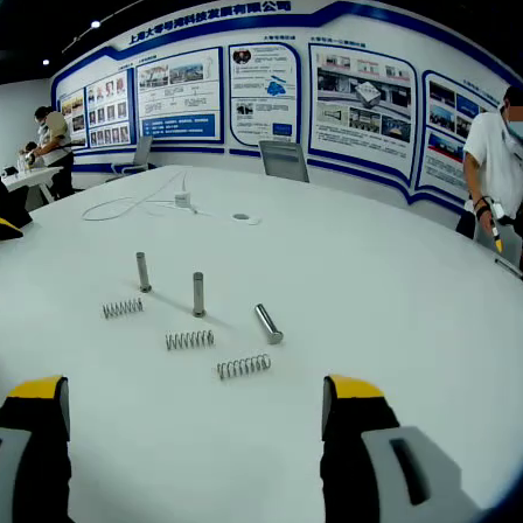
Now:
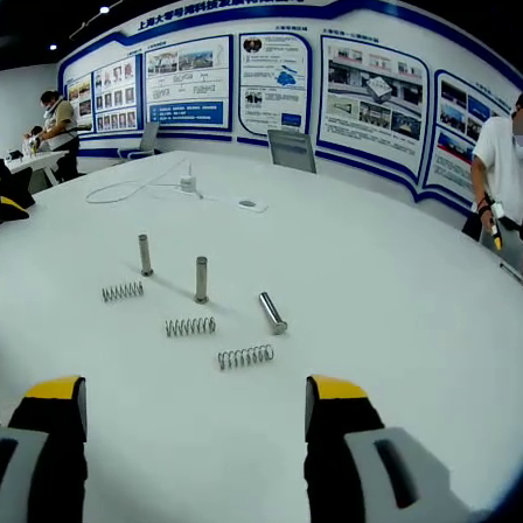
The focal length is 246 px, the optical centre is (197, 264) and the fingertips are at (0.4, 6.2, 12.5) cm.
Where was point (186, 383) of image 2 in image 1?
[186, 394]
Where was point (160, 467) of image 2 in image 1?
[162, 474]
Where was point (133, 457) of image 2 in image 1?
[134, 465]
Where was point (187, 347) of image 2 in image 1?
[187, 359]
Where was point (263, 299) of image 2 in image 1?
[259, 311]
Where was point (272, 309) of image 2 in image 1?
[268, 320]
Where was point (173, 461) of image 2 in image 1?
[175, 468]
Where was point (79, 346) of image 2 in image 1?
[79, 360]
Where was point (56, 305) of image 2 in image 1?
[56, 322]
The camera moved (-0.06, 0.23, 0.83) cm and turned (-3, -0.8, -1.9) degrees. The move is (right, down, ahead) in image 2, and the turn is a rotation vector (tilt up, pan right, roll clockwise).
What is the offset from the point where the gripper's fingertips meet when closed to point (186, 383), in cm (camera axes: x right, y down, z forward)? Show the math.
Match in image 1: (186, 394)
Lens distortion: too large to triangulate
Depth by eye ≈ 20.1 cm
Right of the camera ≈ -1.0 cm
Down from the camera ≈ 10.6 cm
From the fingertips = (right, down, depth) - fingertips = (-1.0, 10.6, 20.1) - (0.4, 6.2, 12.5) = (-1.4, 4.4, 7.6) cm
Between the fingers? no
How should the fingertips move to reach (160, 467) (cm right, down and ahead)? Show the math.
Match in image 1: (162, 474)
Lens distortion: too large to triangulate
Depth by eye ≈ 13.4 cm
Right of the camera ≈ -2.7 cm
Down from the camera ≈ 15.0 cm
From the fingertips = (right, down, depth) - fingertips = (-2.7, 15.0, 13.4) - (0.4, 6.2, 12.5) = (-3.1, 8.8, 0.9) cm
Between the fingers? no
